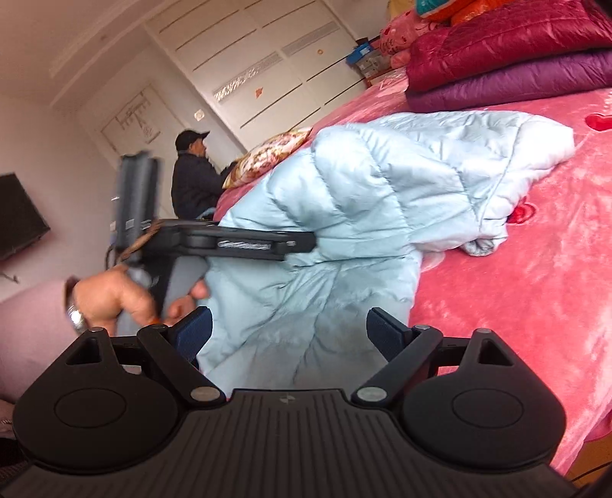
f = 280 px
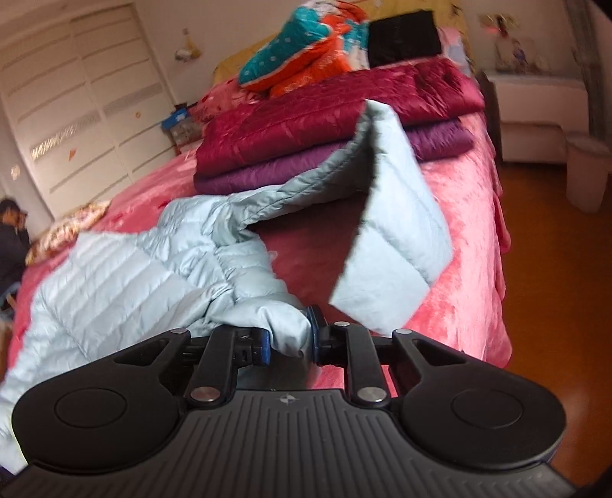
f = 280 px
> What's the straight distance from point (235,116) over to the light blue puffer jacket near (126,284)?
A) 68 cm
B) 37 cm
B
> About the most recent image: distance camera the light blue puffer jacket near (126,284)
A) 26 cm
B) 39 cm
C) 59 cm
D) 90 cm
A
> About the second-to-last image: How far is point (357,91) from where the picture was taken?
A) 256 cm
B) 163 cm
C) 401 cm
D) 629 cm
A
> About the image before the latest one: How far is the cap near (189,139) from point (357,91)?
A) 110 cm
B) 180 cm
B
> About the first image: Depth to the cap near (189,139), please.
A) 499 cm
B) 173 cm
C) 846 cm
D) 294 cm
B
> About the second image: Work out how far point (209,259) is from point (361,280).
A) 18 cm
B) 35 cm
A
